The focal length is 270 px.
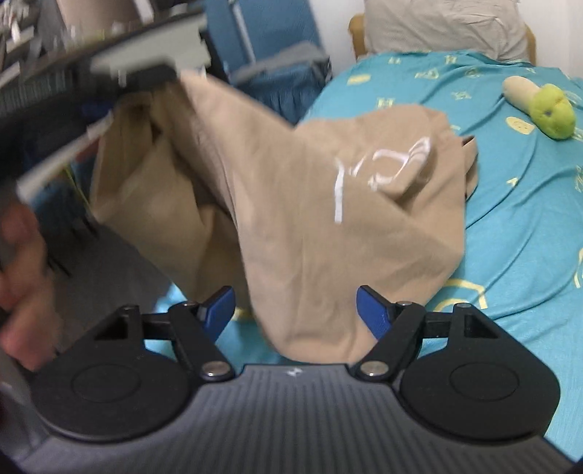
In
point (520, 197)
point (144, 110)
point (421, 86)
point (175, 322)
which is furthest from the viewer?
point (421, 86)

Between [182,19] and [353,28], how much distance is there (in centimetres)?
72.6

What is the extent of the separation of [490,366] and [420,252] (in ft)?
0.49

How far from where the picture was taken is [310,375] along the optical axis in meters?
0.06

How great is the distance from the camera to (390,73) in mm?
668

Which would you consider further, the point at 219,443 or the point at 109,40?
the point at 109,40

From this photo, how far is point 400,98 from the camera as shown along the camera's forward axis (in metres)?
0.54

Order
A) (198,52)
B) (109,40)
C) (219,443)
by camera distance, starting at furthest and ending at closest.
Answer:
(198,52) → (109,40) → (219,443)

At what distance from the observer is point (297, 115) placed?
1.05 m

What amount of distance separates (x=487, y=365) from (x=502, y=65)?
1.10 m

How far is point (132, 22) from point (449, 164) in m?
2.09

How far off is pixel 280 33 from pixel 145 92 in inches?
52.12

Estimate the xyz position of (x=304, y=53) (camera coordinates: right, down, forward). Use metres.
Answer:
(0.034, -0.776, 1.034)

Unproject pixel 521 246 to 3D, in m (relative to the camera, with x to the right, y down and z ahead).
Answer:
(0.240, 0.020, 0.216)

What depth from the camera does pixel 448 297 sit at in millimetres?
208

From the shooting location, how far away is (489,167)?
30.9cm

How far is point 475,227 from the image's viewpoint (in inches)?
9.98

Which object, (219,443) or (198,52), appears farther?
(198,52)

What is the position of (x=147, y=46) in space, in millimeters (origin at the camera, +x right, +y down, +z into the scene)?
(-365, -445, 480)

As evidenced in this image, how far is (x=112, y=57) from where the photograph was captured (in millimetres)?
407

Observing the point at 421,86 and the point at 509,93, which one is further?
the point at 421,86

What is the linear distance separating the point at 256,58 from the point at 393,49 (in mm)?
738

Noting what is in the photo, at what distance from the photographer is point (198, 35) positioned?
60.8 centimetres
